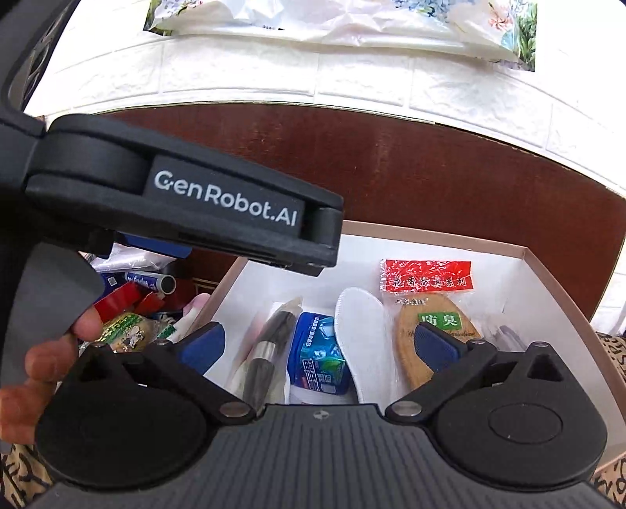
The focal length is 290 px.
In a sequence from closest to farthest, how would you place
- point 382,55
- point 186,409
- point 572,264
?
point 186,409
point 382,55
point 572,264

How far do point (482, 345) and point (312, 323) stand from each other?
0.609ft

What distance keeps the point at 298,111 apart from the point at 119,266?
0.257 meters

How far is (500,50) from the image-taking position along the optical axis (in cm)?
19.8

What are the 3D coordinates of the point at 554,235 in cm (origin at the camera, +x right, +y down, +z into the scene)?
(29.3, -2.2, 28.4)

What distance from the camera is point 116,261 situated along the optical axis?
10.82 inches

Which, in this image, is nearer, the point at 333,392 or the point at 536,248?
the point at 333,392

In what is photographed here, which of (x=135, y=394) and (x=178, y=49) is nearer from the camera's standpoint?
(x=135, y=394)

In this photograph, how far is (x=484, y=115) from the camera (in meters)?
0.276

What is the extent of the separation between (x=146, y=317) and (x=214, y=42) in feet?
1.016

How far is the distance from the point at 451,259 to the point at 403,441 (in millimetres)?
290

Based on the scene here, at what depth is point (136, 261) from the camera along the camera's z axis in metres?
0.264

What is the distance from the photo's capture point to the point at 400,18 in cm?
21.8

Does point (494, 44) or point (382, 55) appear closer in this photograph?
point (494, 44)

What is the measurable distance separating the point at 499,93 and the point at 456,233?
0.181 metres

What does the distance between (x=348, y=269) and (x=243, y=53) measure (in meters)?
0.278

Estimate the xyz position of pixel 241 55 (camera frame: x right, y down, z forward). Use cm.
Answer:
(-9.1, -22.5, 27.0)

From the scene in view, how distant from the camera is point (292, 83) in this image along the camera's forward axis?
283 millimetres

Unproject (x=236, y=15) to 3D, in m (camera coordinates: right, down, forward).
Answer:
(-0.093, -0.260, 0.232)

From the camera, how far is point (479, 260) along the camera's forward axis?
11.79 inches

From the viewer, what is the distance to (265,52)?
0.880ft

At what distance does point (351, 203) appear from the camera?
305 millimetres

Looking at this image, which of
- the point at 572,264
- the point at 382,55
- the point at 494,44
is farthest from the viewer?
the point at 572,264
